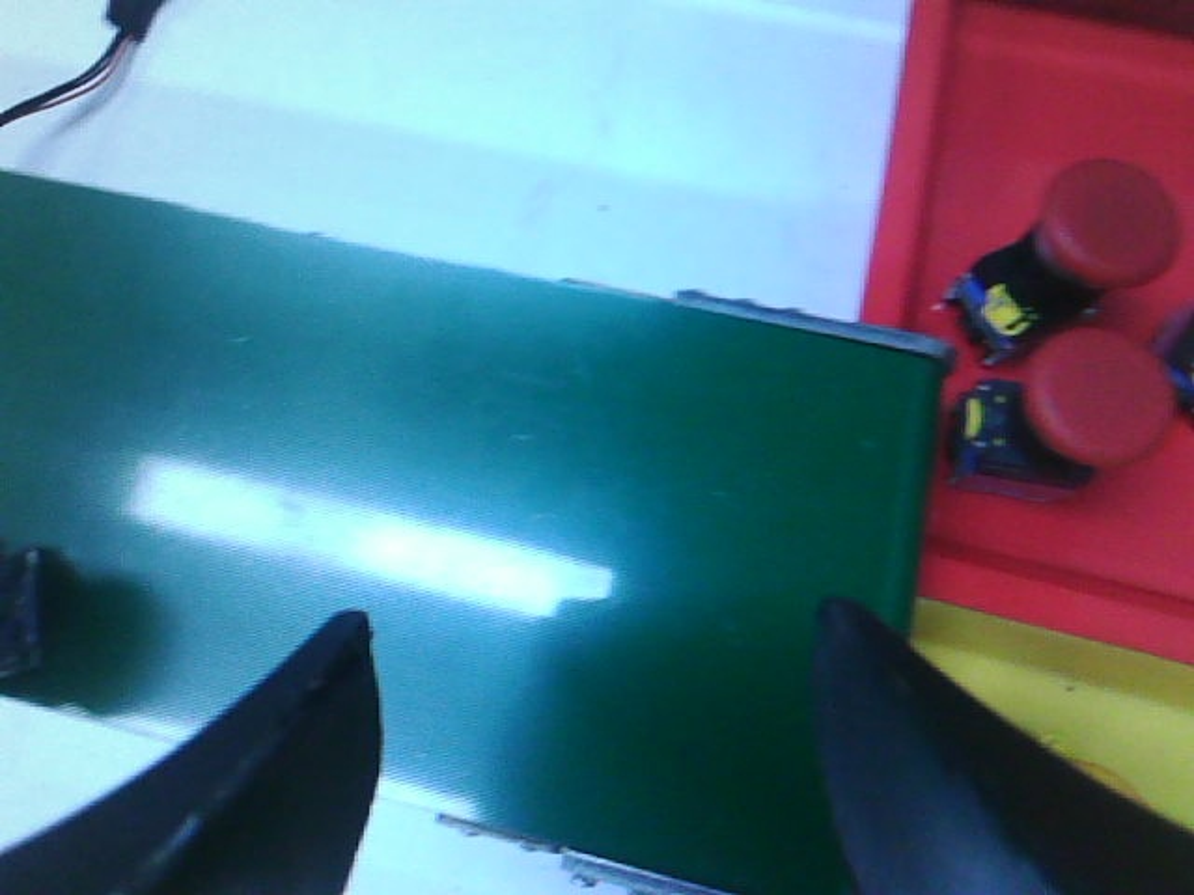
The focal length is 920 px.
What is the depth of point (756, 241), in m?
0.342
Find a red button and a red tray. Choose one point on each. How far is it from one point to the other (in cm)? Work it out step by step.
Red button: pixel (1096, 390), depth ≈ 24.5 cm
Red tray: pixel (1017, 92), depth ≈ 35.1 cm
Offset across the image ≈ 12.0 cm
Depth offset = 35.1 - 24.5 = 10.6 cm
Distance = √(offset across the image² + depth offset²) = √(12.0² + 10.6²) = 16.0 cm
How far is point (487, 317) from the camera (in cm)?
26.2
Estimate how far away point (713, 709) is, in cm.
23.7
